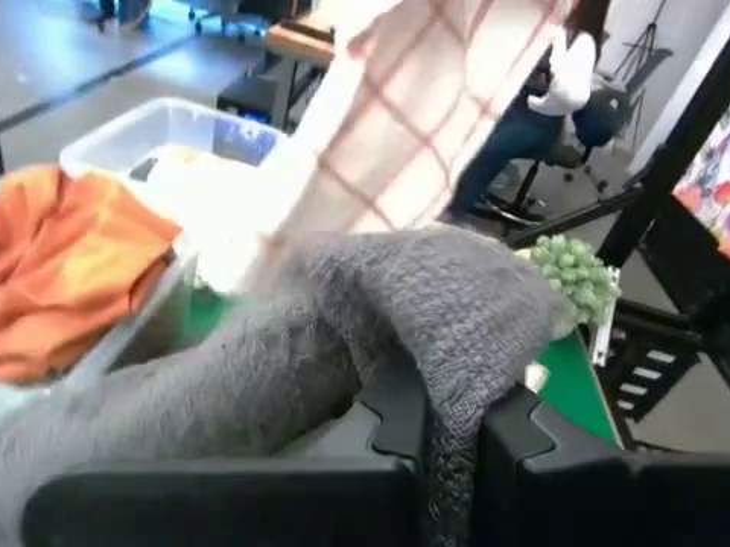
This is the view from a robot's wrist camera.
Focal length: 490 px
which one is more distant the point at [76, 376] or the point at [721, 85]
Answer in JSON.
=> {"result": "point at [721, 85]"}
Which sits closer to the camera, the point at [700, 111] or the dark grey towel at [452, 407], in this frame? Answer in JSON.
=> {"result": "dark grey towel at [452, 407]"}
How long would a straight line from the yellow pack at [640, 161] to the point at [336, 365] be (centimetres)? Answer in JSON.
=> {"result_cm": null}
